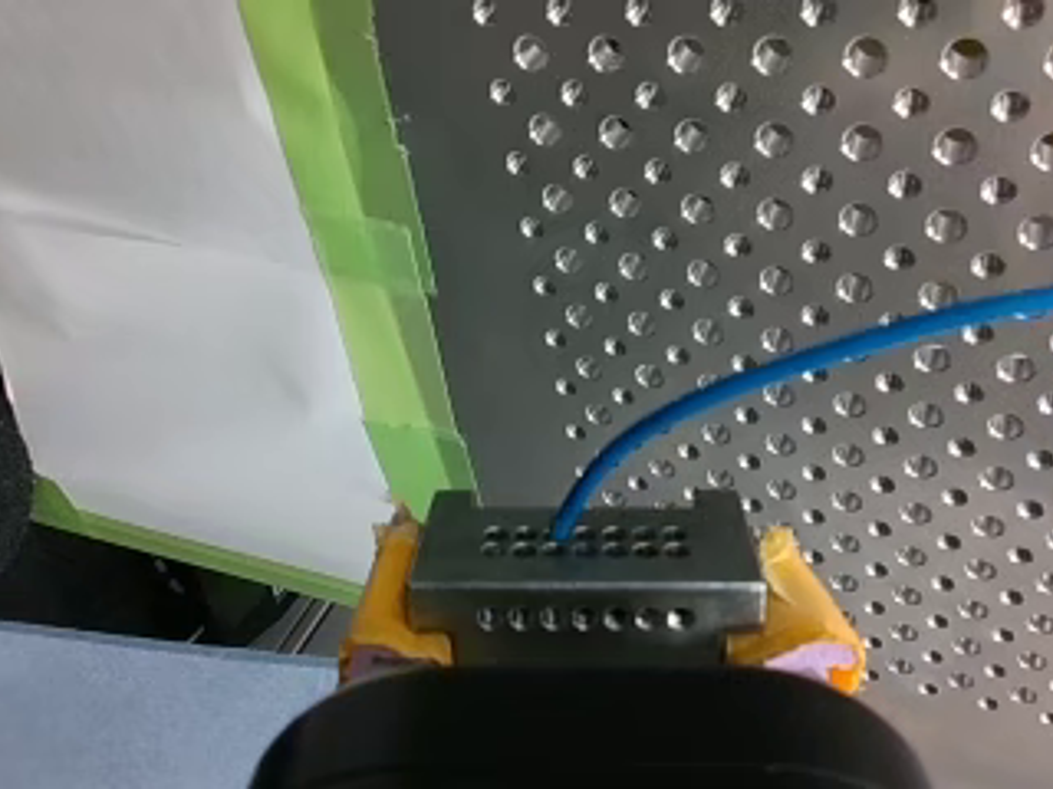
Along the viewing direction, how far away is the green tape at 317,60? It's about 27.2 cm away.
